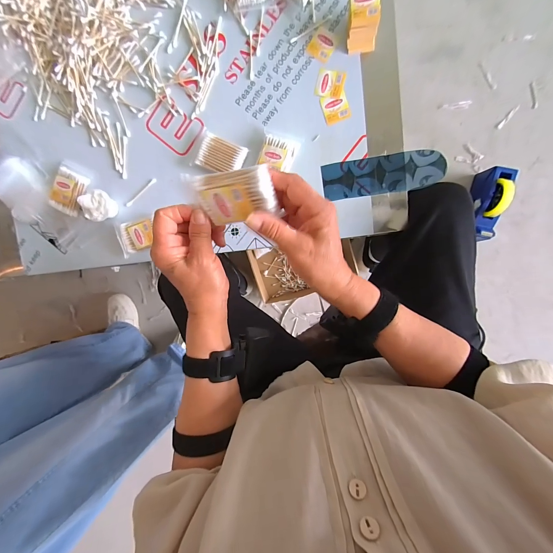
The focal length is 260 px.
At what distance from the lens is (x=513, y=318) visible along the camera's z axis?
2.701 feet

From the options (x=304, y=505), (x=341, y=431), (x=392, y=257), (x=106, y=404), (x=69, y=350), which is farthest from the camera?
(x=69, y=350)

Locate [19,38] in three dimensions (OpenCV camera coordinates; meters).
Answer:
(-0.442, -0.409, 0.464)

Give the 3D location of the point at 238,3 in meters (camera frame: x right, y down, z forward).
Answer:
(-0.060, -0.432, 0.418)

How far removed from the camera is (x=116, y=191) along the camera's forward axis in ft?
1.576

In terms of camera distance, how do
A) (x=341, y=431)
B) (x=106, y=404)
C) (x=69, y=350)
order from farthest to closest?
(x=69, y=350)
(x=106, y=404)
(x=341, y=431)

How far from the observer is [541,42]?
736 mm

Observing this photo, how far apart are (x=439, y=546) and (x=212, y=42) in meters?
0.639

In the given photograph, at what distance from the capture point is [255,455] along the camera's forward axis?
211 millimetres

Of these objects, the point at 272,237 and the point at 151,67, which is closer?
the point at 272,237

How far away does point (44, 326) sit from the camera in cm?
110.3

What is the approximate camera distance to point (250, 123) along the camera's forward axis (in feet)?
1.445

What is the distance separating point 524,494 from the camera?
148 millimetres

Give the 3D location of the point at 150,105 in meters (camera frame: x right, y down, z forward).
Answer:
(-0.217, -0.295, 0.458)

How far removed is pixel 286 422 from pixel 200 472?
9.5cm

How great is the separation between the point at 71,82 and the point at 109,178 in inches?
6.42

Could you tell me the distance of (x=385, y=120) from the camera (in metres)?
0.418

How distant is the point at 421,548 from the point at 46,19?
0.825 m

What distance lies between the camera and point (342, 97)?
1.370ft

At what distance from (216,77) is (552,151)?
1.032m

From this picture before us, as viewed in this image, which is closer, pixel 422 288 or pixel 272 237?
pixel 272 237

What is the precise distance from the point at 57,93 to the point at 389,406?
27.44 inches

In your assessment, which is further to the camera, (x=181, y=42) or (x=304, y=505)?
(x=181, y=42)
